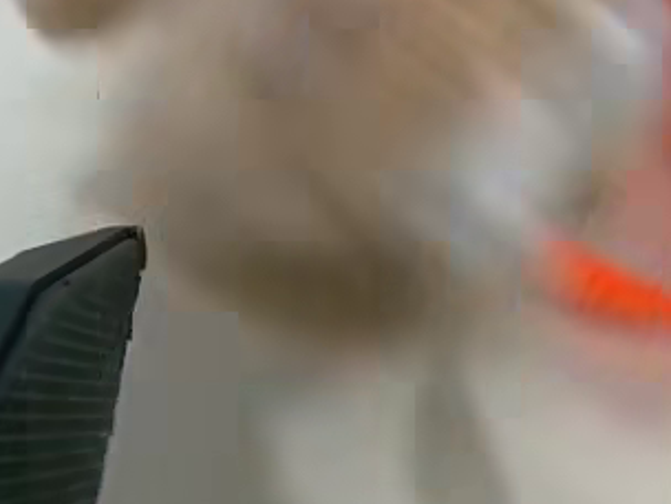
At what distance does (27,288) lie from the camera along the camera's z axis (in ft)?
0.254

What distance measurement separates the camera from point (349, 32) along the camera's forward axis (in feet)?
0.355

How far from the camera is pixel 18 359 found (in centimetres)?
7.1

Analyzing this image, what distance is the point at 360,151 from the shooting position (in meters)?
0.112

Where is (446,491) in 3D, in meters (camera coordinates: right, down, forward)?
(0.026, 0.055, 0.202)

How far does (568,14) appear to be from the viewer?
0.108m

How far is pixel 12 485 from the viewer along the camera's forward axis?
71mm

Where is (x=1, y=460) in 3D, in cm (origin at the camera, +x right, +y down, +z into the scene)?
(-2.6, 1.6, 6.9)

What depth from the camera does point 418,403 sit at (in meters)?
0.210

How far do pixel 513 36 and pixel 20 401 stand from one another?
70 millimetres

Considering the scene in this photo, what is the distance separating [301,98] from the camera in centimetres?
11.3

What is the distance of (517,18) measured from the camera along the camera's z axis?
0.106 meters

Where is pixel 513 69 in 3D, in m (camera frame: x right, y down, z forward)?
(0.022, -0.022, 0.105)
